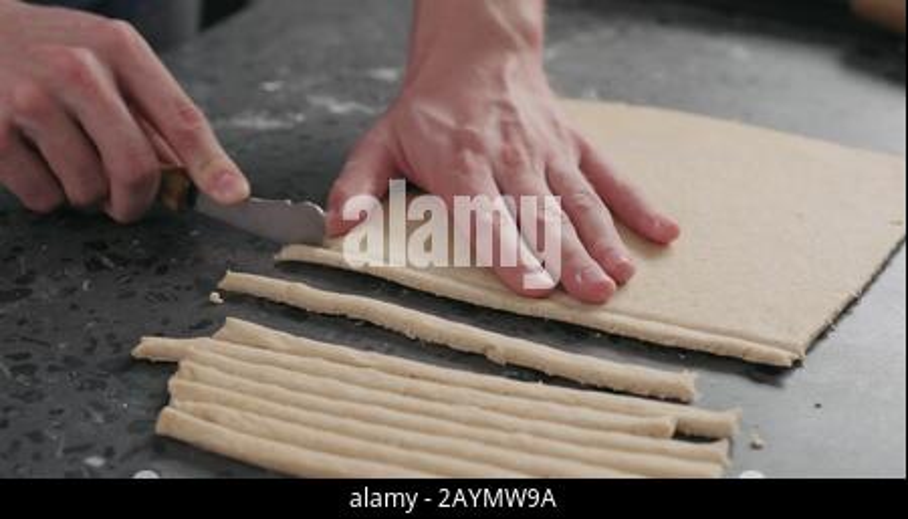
To grasp the cut dough noodle at <452, 414>, what opening width is needed? [inches]
Answer: 0.4
What's your best estimate of how long the cut dough noodle at <452, 414> is? [inches]
Answer: 9.1
Pick the farther one: the knife or the cut dough noodle at <452, 414>.
Answer: knife
